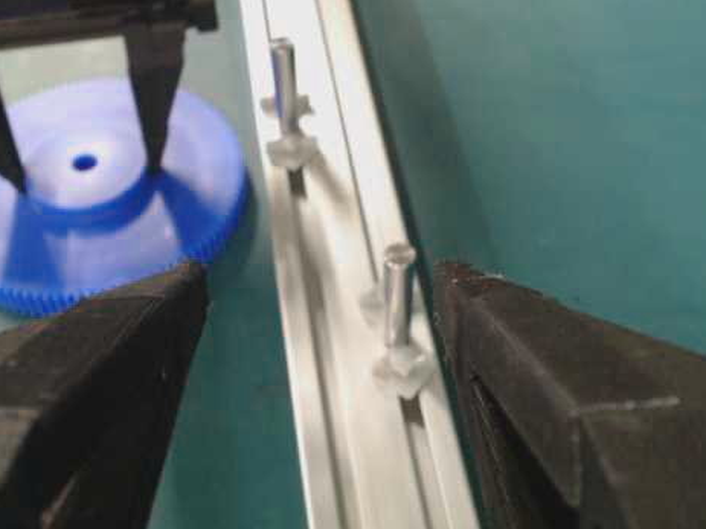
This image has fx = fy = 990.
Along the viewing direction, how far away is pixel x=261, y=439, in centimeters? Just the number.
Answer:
39.5
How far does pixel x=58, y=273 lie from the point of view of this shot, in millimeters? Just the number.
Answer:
433
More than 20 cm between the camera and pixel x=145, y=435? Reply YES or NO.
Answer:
NO
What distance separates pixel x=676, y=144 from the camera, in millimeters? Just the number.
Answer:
501
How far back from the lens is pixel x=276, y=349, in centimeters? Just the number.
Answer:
42.3
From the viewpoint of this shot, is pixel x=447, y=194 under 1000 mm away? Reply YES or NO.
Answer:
YES
